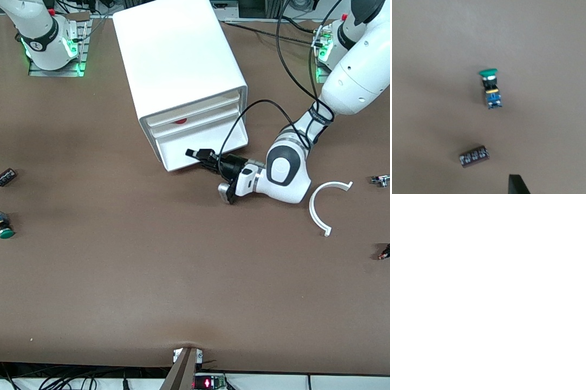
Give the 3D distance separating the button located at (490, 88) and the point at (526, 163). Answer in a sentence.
The actual distance between the button located at (490, 88) and the point at (526, 163) is close to 20.1 cm.

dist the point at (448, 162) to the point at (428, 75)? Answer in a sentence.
In the real scene, the point at (448, 162) and the point at (428, 75) are separated by 20.5 cm, point to point.

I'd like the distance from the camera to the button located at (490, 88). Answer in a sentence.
The distance from the camera to the button located at (490, 88) is 46.5 cm.

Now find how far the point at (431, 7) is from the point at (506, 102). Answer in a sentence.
The distance from the point at (506, 102) to the point at (431, 7) is 25.1 cm.

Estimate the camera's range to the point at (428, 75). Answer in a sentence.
The camera depth at the point at (428, 75) is 47.7 cm.

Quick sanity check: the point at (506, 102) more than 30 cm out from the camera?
Yes

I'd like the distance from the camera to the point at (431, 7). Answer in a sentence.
The point at (431, 7) has a depth from the camera of 45.1 cm.

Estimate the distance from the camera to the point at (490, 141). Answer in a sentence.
The picture puts the point at (490, 141) at a depth of 51.8 cm.

